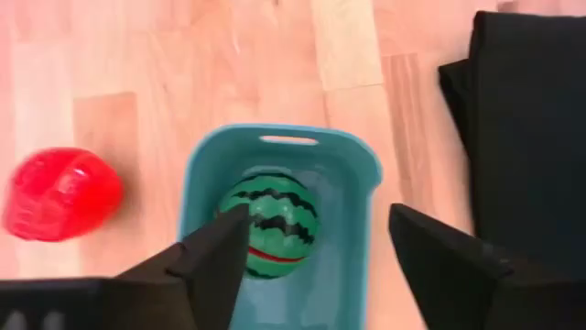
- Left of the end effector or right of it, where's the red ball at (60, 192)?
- Left
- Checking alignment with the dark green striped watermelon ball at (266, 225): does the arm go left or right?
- Left
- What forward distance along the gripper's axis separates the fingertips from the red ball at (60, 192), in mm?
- 52 mm
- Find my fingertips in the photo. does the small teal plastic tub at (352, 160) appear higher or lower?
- Higher
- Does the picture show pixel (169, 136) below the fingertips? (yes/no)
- No
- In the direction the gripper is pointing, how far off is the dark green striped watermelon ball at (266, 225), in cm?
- 3.8 cm
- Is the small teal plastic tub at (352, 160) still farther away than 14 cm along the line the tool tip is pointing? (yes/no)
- No
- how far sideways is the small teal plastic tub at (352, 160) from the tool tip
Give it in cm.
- Right: 2.3 cm
